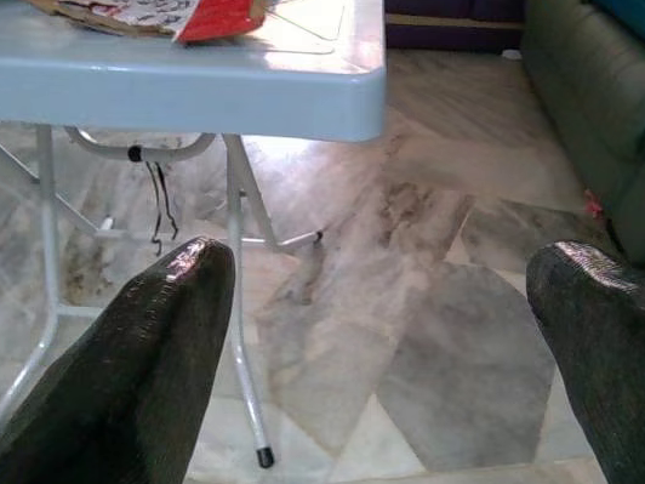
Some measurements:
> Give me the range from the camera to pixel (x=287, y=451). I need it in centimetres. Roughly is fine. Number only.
86
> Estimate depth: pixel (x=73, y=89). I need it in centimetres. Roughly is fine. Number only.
28
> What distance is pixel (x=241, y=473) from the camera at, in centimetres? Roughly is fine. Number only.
83
